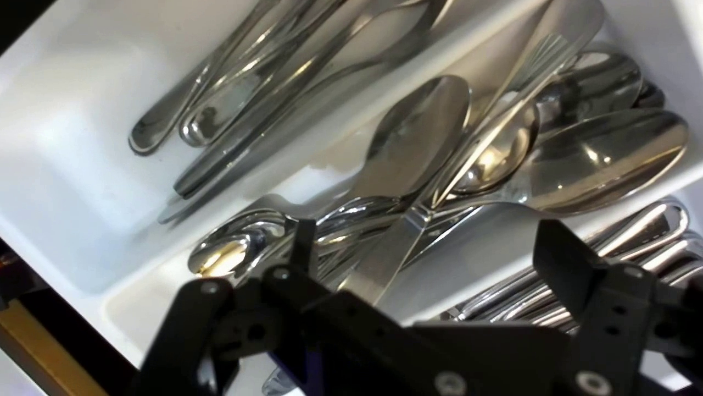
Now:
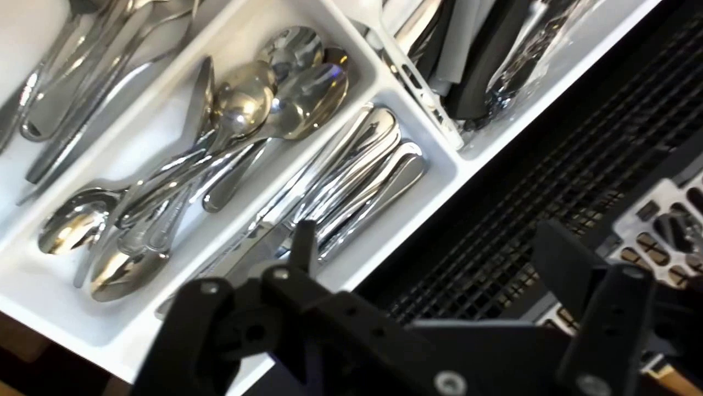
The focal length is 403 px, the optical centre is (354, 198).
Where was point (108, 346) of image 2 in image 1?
out of view
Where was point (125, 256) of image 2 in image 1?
hidden
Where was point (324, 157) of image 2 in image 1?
hidden
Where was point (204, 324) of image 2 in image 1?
on the gripper
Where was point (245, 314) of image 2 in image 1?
on the gripper
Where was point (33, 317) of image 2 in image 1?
hidden
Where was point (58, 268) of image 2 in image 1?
hidden
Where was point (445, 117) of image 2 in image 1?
out of view
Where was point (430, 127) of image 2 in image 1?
out of view
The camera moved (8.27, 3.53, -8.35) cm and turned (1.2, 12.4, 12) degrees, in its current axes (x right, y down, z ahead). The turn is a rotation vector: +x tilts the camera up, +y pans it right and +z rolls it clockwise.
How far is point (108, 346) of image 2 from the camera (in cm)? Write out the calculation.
Same point in image 1: out of view, so can't triangulate
Depth ≈ 28.2 cm
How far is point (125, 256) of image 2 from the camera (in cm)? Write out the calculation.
Same point in image 1: hidden, so can't triangulate
Depth ≈ 29.1 cm
